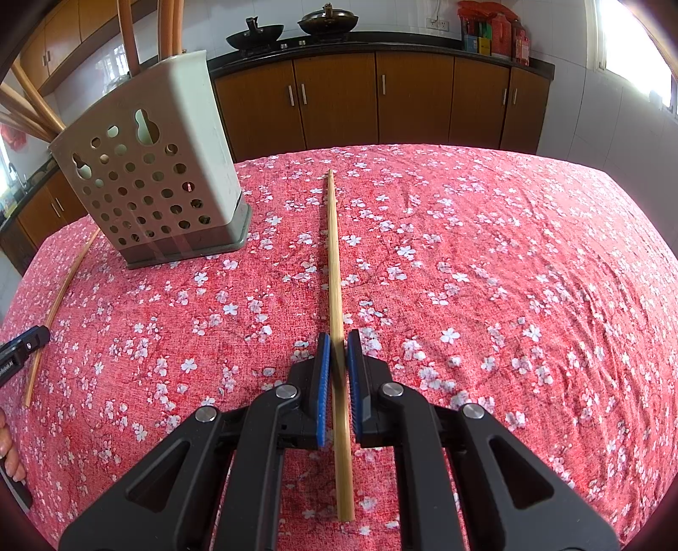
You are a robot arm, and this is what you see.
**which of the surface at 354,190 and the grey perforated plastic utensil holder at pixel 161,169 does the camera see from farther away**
The surface at 354,190.

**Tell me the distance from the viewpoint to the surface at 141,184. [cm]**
Roughly 12.7cm.

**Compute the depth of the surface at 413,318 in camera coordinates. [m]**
It's about 0.135m away.

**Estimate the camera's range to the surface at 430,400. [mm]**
Roughly 106mm from the viewpoint.

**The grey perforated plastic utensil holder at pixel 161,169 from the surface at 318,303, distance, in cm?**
12.8cm or so.

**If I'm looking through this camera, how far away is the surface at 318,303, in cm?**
The depth is 14.7cm.

